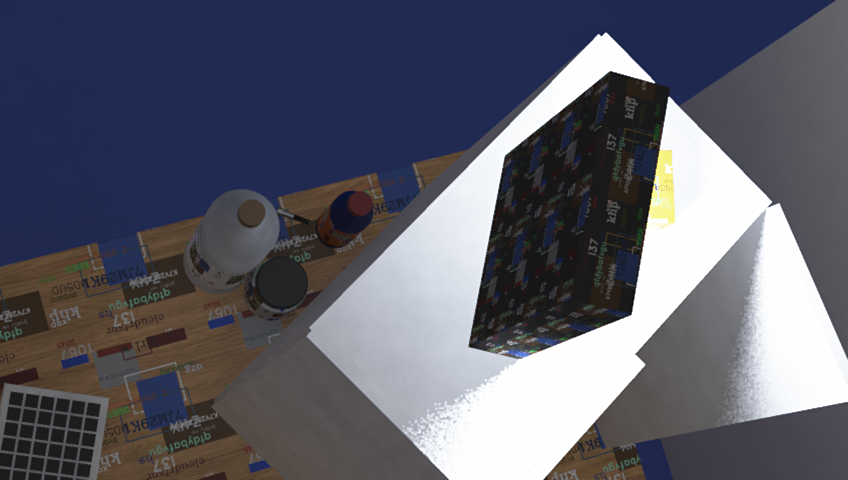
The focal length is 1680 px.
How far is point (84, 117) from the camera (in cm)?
280.1
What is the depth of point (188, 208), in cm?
281.6
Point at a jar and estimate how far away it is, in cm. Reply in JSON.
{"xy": [276, 288], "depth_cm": 210.4}
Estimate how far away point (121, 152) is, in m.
2.81
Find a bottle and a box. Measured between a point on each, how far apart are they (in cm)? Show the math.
Bottle: pixel (231, 241), depth ≈ 193.3 cm
Box: pixel (571, 220), depth ≈ 131.2 cm
Gap in the image plane ≈ 33.7 cm
Depth gap = 193.3 − 131.2 = 62.1 cm
Distance = √(gap in the image plane² + depth gap²) = √(33.7² + 62.1²) = 70.7 cm
